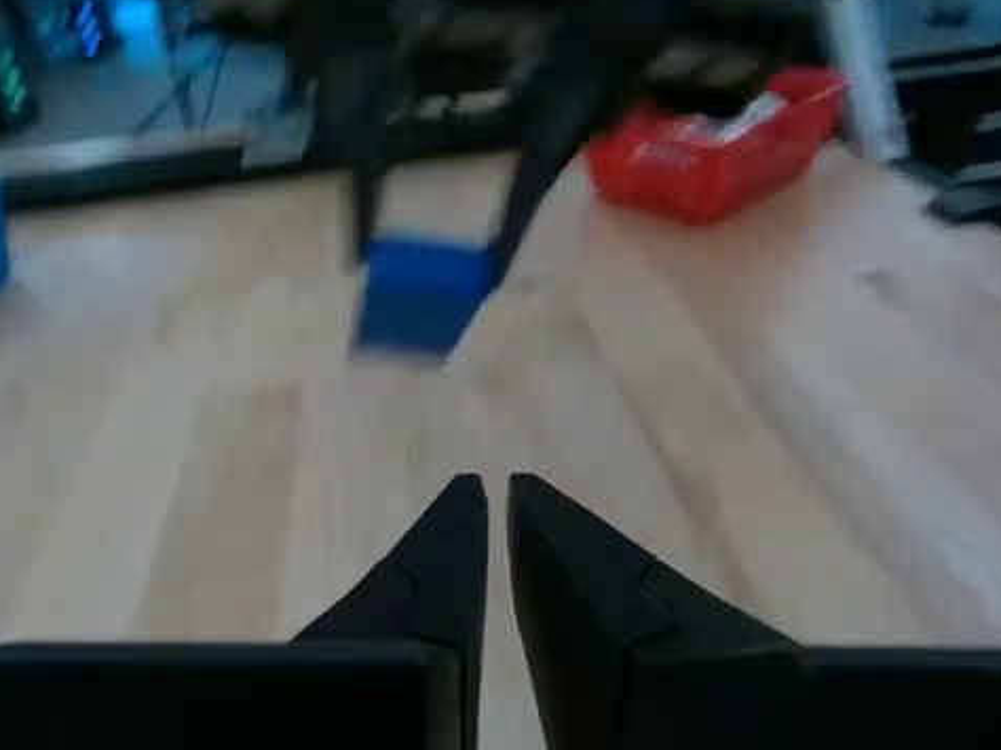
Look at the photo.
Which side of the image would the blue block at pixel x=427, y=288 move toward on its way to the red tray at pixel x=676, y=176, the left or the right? right
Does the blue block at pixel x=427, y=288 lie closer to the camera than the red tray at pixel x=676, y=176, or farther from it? closer
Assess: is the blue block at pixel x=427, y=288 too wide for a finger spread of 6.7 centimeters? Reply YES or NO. NO
